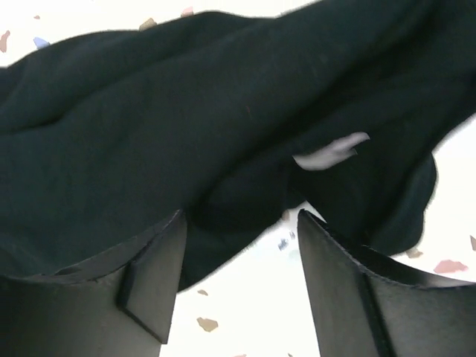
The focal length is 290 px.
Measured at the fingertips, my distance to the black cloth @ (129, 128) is 10 cm.
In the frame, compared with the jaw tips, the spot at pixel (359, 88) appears higher.
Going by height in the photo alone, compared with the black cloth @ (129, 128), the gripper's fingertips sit lower.
